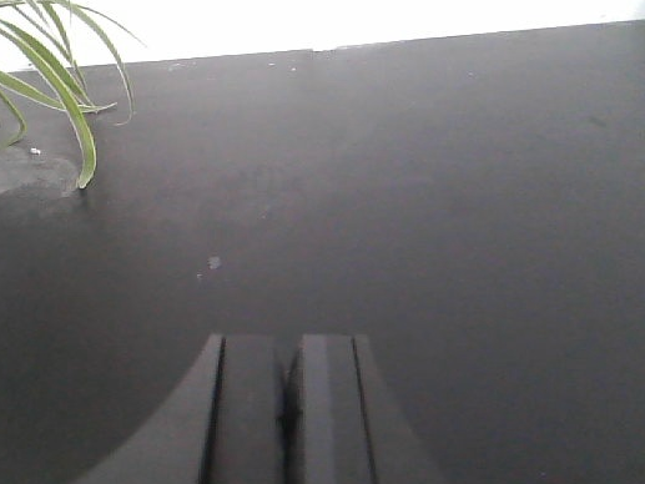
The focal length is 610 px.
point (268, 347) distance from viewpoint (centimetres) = 11
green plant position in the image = (75, 114)
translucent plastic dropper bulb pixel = Not visible.
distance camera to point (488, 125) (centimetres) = 56
